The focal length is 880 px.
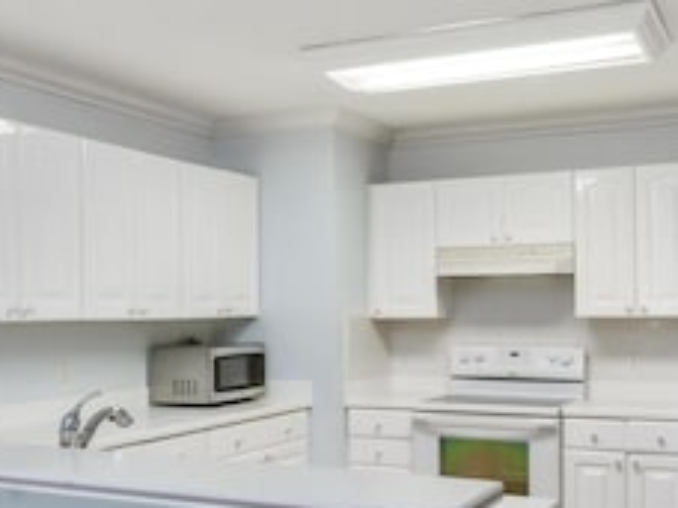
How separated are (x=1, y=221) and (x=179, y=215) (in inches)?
42.4

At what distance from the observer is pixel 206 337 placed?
16.2ft

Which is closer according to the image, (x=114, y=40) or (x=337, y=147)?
(x=114, y=40)

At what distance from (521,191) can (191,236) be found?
5.69ft

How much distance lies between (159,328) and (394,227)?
1.40 m

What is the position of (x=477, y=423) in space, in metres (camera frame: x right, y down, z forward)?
(0.70, 0.85, 4.33)

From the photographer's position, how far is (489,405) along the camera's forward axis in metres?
4.45

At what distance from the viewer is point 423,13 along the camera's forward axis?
3038 mm

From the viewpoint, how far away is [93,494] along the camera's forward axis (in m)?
1.71

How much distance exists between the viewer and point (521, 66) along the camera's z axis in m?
3.45

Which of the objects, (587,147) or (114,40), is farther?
(587,147)

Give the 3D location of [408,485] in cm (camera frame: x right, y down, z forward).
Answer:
(13, 42, 157)

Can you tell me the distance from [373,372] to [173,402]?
4.04 feet

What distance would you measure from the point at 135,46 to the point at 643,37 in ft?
6.30

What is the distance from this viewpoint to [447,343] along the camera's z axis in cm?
509

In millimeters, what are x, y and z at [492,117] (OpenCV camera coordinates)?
(844, -738, 4834)

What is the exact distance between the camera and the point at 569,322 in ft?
15.7

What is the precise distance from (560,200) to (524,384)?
1.04 metres

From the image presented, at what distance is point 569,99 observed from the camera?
4377 millimetres

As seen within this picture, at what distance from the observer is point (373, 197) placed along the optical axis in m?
5.01
